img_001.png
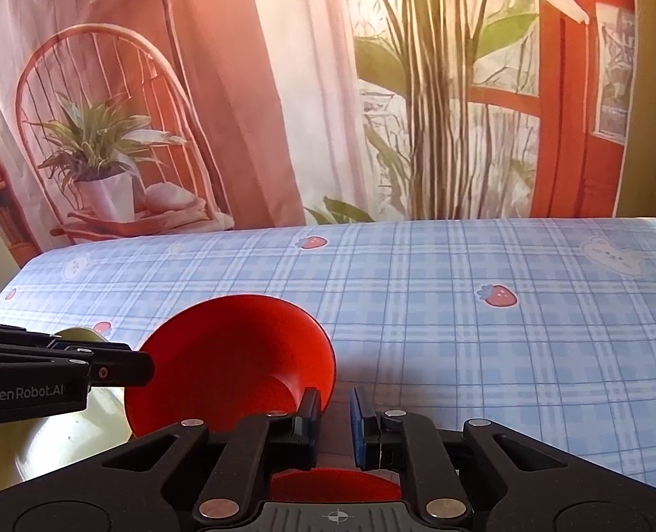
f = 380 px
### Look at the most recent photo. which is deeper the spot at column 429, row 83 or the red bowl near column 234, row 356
The farther one is the spot at column 429, row 83.

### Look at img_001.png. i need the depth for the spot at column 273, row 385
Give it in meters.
Around 0.190 m.

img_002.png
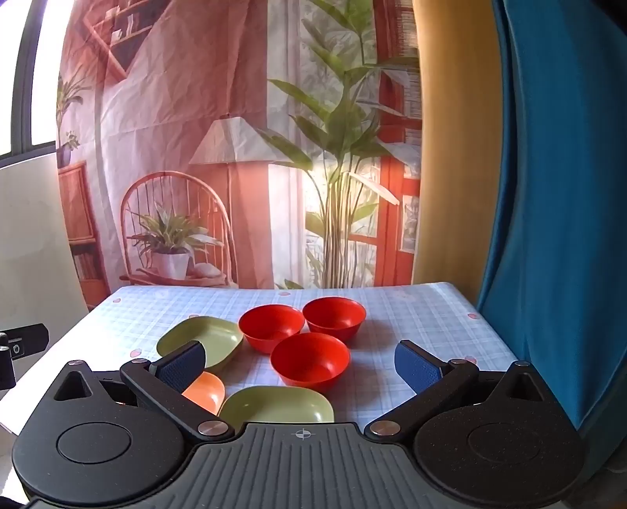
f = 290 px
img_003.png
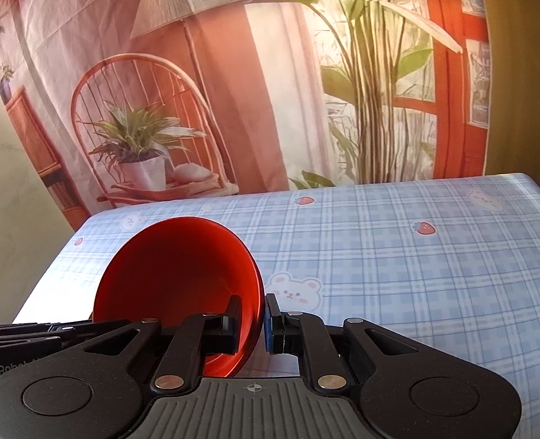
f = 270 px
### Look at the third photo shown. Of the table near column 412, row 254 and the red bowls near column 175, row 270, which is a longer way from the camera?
Looks like the table.

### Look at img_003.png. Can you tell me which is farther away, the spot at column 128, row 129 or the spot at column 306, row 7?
The spot at column 128, row 129 sits farther back.

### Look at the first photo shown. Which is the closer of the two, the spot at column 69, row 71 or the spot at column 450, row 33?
Pretty sure it's the spot at column 450, row 33.

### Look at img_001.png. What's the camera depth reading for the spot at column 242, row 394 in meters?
Estimated at 0.188 m.

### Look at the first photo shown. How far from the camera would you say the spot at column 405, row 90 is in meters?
0.388 m, roughly.

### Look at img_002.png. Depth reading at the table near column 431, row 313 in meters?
0.624 m from the camera.

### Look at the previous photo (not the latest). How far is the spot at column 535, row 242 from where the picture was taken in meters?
Its depth is about 0.353 m.

